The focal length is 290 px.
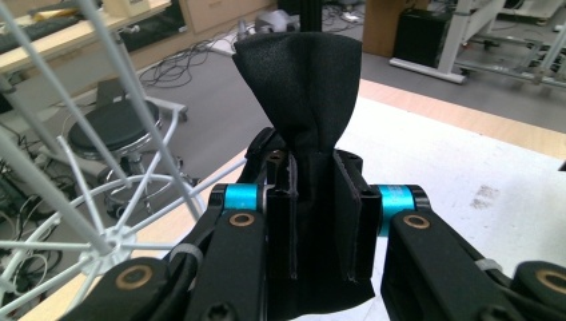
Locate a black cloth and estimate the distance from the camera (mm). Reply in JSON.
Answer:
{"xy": [303, 87], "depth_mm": 85}

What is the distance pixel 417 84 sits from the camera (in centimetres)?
186.6

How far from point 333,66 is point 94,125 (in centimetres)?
116.1

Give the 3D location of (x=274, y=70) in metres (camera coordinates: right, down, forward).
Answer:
(-0.003, -0.026, 0.084)

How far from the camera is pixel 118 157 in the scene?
966 millimetres

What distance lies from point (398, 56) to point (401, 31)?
6.90 inches

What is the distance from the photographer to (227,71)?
222.9 centimetres

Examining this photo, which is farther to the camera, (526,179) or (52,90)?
(52,90)

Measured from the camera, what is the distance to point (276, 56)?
84 mm

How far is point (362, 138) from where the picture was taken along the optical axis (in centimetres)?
51.0

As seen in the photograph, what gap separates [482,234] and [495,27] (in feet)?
8.905

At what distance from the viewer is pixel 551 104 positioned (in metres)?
1.595

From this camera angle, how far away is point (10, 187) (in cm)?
125.6

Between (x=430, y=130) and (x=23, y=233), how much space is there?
63.48 inches

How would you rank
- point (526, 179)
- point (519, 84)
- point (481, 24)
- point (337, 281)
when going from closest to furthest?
point (337, 281) → point (526, 179) → point (519, 84) → point (481, 24)

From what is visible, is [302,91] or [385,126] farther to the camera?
[385,126]

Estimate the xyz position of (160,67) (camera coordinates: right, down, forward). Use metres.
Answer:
(-1.010, -0.763, 2.381)

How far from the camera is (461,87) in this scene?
1.796m
